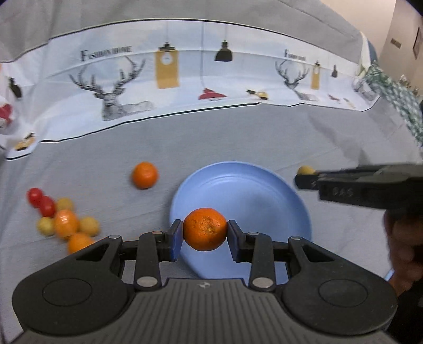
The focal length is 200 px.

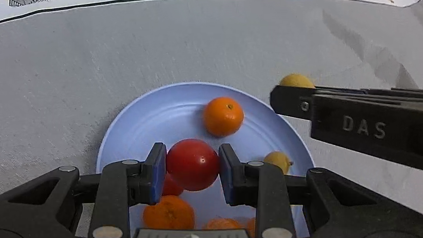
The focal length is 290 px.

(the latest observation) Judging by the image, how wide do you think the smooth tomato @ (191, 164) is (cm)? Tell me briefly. Maybe 2.9cm.
